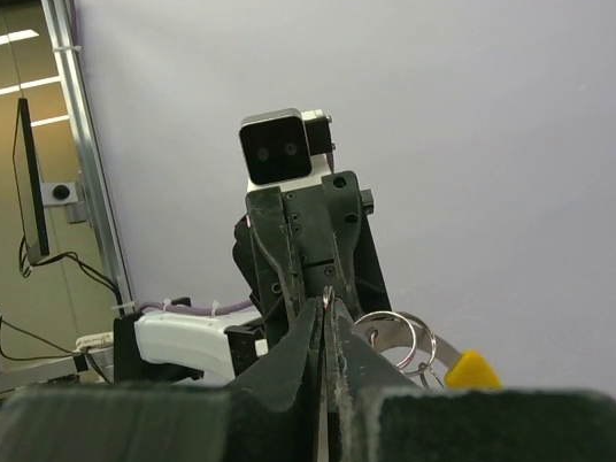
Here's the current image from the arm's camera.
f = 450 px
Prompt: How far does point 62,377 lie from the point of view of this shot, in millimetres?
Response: I'd estimate 752mm.

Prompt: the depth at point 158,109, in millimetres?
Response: It's about 762mm away.

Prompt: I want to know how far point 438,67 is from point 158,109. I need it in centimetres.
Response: It comes to 46.3cm.

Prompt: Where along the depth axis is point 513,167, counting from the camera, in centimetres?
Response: The depth is 72.1cm.

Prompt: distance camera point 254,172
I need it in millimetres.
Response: Looks like 296mm.

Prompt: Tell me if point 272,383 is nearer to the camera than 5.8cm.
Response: no

